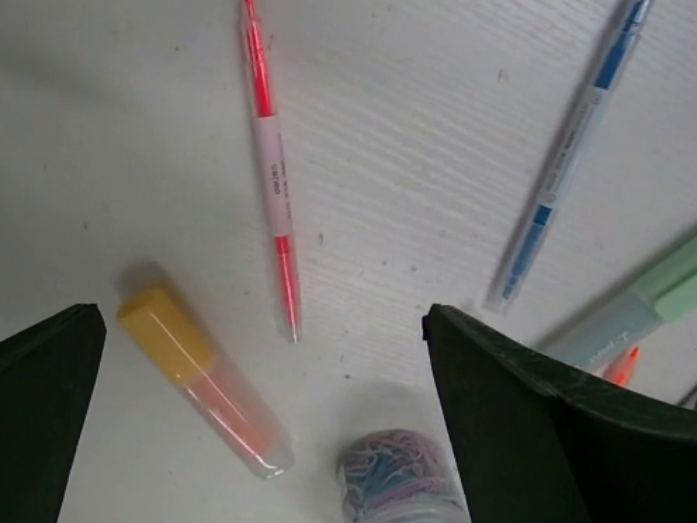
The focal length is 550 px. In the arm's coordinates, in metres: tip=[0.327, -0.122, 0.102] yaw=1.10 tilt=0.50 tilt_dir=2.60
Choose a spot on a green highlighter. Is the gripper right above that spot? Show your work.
Green highlighter: pixel (694, 274)
Where the gripper would land: (262, 217)
Gap right in the picture ≈ 0.180 m
Gap up in the picture ≈ -0.023 m
Picture right, in the arm's axes = (cos(yaw), sin(yaw)) = (cos(1.10), sin(1.10)) = (0.454, 0.891)
Picture up, in the arm's axes = (-sin(yaw), cos(yaw)) = (-0.891, 0.454)
Move = gap right × picture right + gap up × picture up = 0.180 × (0.454, 0.891) + (-0.023) × (-0.891, 0.454) = (0.102, 0.150) m
Goal = tip + move = (0.327, -0.122) + (0.102, 0.150) = (0.429, 0.028) m
Distance to move = √(0.102² + 0.150²) = 0.181 m
Lined up (within 0.02 m)? 0.181 ≥ 0.02, so no
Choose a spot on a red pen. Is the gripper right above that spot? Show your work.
Red pen: pixel (273, 170)
Where the gripper would land: (262, 217)
Gap right in the picture ≈ 0.004 m
Gap up in the picture ≈ 0.020 m
Picture right, in the arm's axes = (cos(yaw), sin(yaw)) = (cos(1.10), sin(1.10)) = (0.454, 0.891)
Picture up, in the arm's axes = (-sin(yaw), cos(yaw)) = (-0.891, 0.454)
Move = gap right × picture right + gap up × picture up = 0.004 × (0.454, 0.891) + 0.020 × (-0.891, 0.454) = (-0.016, 0.013) m
Goal = tip + move = (0.327, -0.122) + (-0.016, 0.013) = (0.311, -0.109) m
Distance to move = √((-0.016)² + 0.013²) = 0.021 m
Lined up (within 0.02 m)? 0.021 ≥ 0.02, so no
